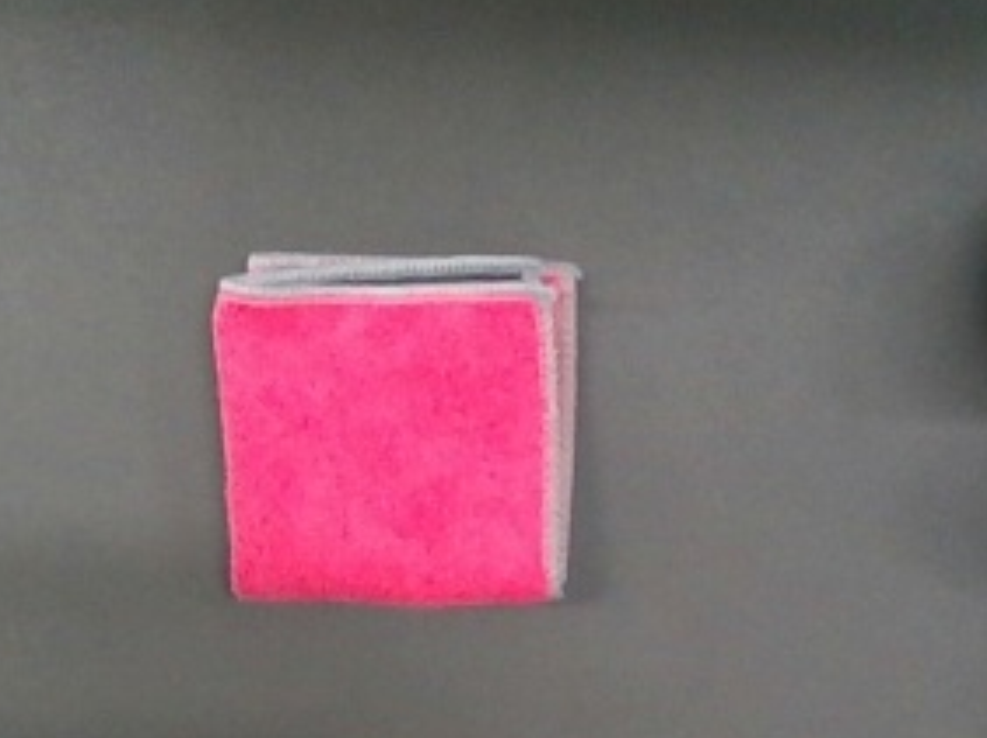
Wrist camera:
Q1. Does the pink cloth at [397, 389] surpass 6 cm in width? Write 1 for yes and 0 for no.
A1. 1

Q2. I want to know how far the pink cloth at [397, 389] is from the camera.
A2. 48 cm.

